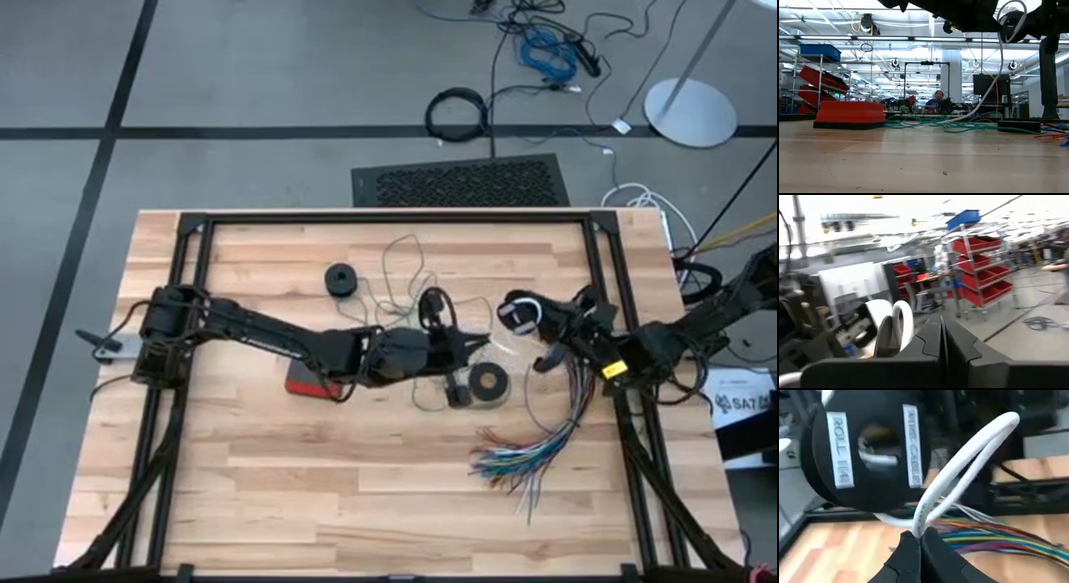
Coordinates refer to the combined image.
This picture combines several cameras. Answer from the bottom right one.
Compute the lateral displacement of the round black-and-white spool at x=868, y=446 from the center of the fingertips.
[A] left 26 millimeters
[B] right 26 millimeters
[A] left 26 millimeters
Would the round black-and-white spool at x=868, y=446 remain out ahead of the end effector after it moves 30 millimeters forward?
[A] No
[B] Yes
[B] Yes
